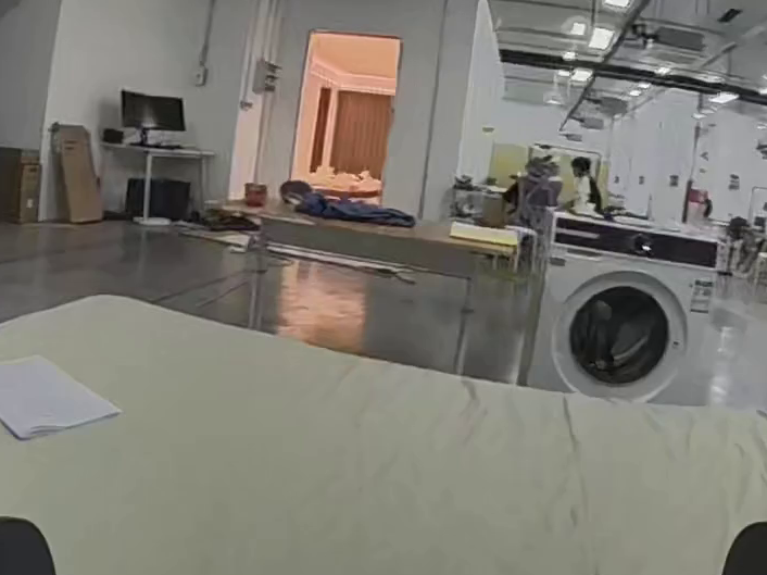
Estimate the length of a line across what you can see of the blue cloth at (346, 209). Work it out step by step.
Physical size ~ 38.7 cm
Opposite edges: (299, 200), (413, 223)
Size in pixels = sqrt((413 - 299)**2 + (223 - 200)**2) = 116 px
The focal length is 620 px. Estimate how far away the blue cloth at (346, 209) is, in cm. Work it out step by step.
Depth = focal length * physical size / size in pixels = 620 * 38.7 / 116 = 206.8 cm
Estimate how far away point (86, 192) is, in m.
5.28
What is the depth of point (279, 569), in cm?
49.9
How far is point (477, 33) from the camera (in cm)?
699.0
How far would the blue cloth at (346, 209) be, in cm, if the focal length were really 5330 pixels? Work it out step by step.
Depth = focal length * physical size / size in pixels = 5330 * 38.7 / 116 = 1778.2 cm
